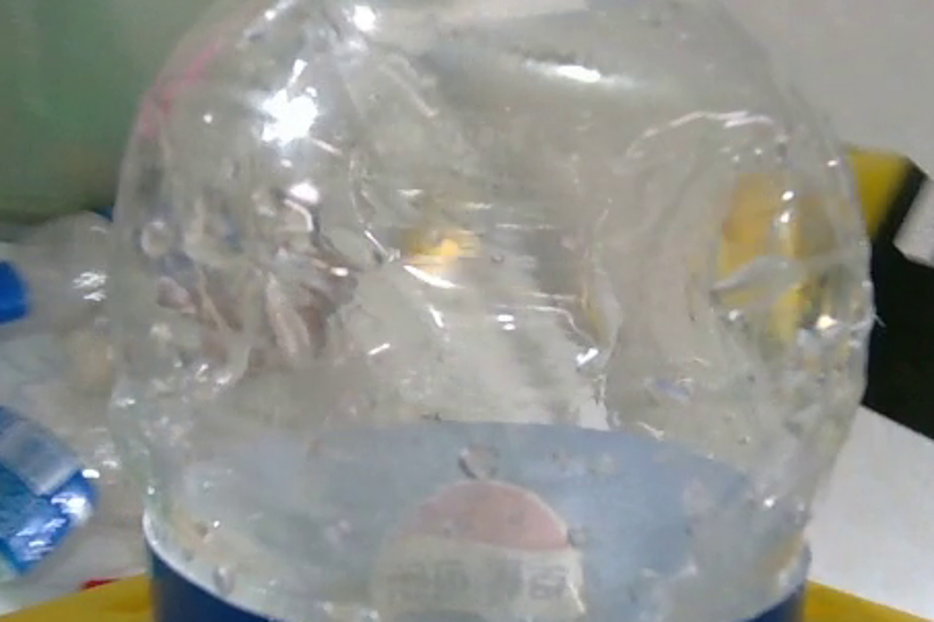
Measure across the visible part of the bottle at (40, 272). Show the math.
Real size ≈ 5.4 cm
Opposite edges: (40, 227), (40, 330)
Size in the image = 330 − 227 = 103 px
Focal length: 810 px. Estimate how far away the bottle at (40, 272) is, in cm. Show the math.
Depth = focal length × real size / size in the image = 810 × 5.4 / 103 = 42.5 cm
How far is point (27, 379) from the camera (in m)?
0.42
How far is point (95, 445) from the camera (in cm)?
35.6
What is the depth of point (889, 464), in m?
0.72
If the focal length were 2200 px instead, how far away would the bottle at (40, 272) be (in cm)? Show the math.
Depth = focal length × real size / size in the image = 2200 × 5.4 / 103 = 115.3 cm
